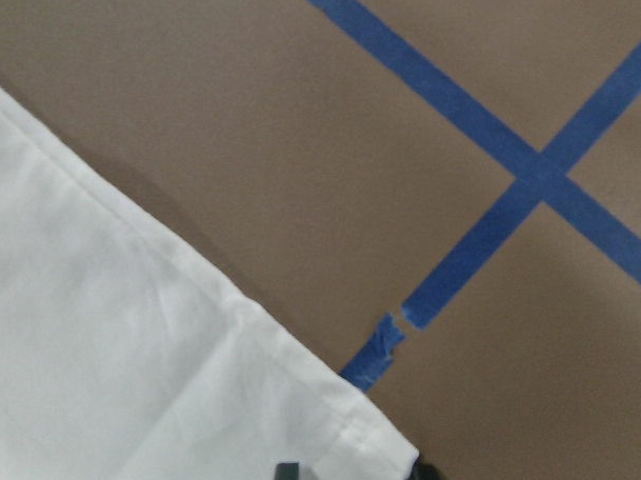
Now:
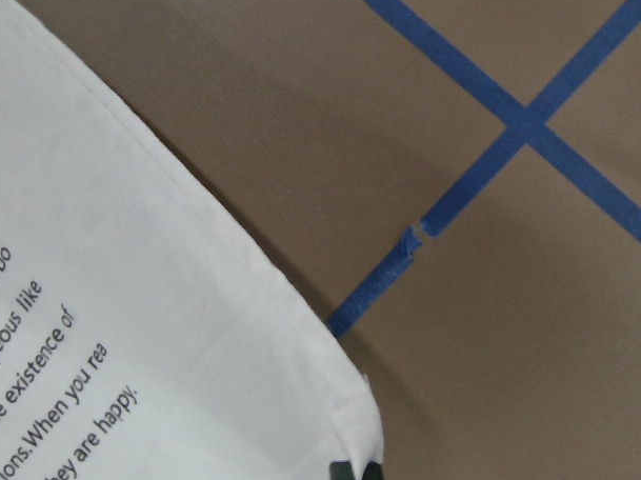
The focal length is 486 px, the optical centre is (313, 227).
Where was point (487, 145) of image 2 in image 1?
[490, 203]
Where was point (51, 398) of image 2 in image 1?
out of view
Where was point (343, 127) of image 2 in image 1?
[295, 178]
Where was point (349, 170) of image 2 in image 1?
[305, 235]
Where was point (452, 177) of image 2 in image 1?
[443, 246]
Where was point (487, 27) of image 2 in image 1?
[486, 47]
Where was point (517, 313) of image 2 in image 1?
[537, 434]
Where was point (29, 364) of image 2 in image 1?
out of view
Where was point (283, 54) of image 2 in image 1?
[214, 79]
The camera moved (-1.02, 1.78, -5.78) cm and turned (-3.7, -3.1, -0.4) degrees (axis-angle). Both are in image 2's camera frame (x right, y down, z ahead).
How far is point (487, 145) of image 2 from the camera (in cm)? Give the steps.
Match in image 1: (490, 203)
Lens distortion: small
With the camera's turn undone = (490, 203) rotated by (3.7, 3.1, 0.4) degrees = (522, 172)
Shift in x = 522 - 487 = 35 px
Pixels from centre = 522 - 313 = 209 px
Depth = (focal length * move right - pixels from centre * move ahead) / shift = (486 * (-1.02) - 209 * (-5.78)) / 35 = (-495.72 - (-1208.02)) / 35 = 712.3 / 35 = 20.4 cm
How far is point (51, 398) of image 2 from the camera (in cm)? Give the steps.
Match in image 1: out of view, so can't triangulate
Estimated depth ≈ 20.4 cm
